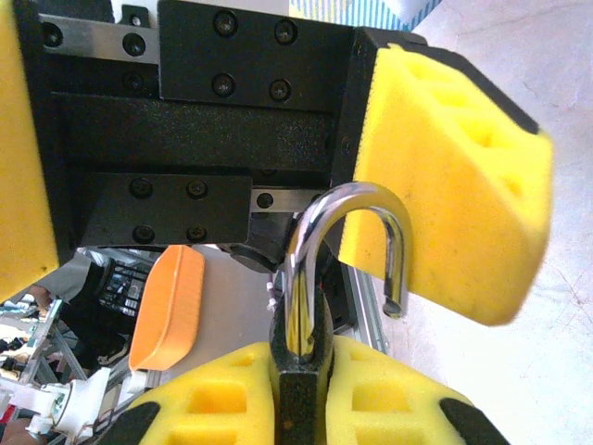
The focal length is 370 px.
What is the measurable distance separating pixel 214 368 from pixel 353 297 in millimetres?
329

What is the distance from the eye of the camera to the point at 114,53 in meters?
0.097

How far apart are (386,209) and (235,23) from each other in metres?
0.065

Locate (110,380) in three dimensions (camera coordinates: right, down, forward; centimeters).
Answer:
(-44.2, 38.2, 87.9)

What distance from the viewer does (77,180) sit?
10.0 cm

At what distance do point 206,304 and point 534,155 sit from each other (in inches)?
26.27

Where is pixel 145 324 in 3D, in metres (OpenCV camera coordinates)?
(-0.294, 0.203, 0.729)

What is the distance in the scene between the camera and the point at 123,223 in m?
0.109

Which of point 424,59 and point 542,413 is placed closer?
point 424,59

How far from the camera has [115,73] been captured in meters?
0.100

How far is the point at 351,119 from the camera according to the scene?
10.4 cm

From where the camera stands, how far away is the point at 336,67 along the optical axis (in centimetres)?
10.6

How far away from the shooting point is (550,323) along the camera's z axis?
23.9 cm

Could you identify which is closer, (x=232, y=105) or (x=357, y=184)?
(x=357, y=184)

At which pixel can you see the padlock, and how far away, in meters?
(301, 413), 0.064 meters

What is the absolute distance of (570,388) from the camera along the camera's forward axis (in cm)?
21.8

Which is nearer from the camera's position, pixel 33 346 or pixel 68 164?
pixel 68 164

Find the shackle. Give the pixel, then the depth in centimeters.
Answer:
[320, 209], 6.5 centimeters

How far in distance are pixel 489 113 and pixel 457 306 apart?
38mm
